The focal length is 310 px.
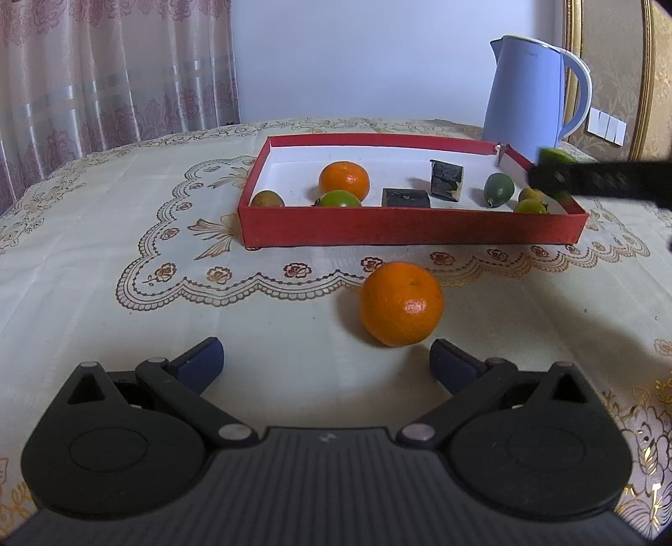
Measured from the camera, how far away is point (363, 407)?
0.127 m

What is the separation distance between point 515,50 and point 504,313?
47.9 cm

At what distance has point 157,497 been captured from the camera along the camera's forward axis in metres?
0.037

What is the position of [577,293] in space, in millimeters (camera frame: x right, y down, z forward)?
(191, 21, 184)

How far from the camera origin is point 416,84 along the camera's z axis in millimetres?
935

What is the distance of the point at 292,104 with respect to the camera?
108.8 centimetres

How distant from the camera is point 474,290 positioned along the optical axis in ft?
0.618

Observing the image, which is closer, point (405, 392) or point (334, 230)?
point (405, 392)

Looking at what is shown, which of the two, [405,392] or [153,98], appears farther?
[153,98]

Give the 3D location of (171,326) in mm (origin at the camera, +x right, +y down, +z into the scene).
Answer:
(-89, 35, 161)

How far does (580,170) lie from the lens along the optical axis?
0.109 metres

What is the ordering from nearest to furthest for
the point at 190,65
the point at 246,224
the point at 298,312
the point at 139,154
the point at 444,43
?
the point at 298,312 → the point at 246,224 → the point at 139,154 → the point at 444,43 → the point at 190,65

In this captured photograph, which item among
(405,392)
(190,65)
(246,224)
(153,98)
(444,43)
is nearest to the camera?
(405,392)

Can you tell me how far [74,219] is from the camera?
0.879 ft

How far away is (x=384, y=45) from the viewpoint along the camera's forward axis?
872mm

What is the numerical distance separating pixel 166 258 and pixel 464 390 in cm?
21.3

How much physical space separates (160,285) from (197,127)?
108.0cm

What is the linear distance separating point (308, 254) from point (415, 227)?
7.7 cm

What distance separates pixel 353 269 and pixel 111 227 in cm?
23.4

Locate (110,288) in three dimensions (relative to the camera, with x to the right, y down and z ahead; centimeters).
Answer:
(-15.5, 1.6, 18.4)

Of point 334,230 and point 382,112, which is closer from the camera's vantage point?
point 334,230

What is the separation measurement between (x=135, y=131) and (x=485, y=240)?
0.934m

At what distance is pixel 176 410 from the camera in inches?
2.60
